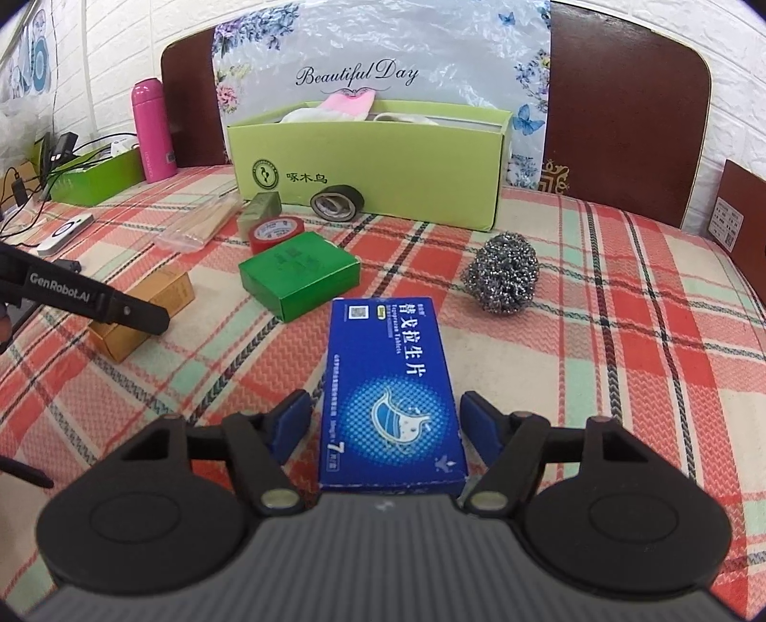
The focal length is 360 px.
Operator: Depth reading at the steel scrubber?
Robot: Roughly 202 millimeters from the viewpoint.
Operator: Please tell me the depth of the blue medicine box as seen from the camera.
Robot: It's about 140 millimeters away.
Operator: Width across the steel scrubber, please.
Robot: Maybe 45 millimeters.
